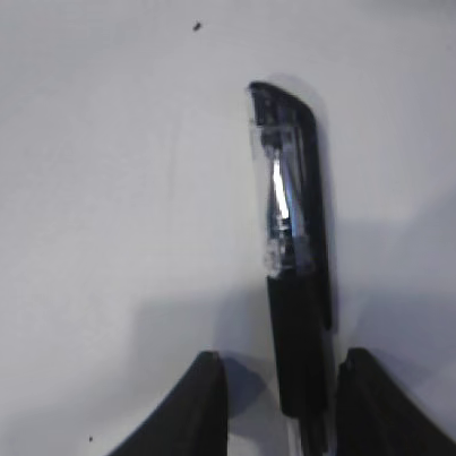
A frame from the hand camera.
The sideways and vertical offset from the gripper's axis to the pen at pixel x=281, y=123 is 0.1 cm right and 5.0 cm up.
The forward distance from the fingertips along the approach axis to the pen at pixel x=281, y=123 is 1.4 cm.
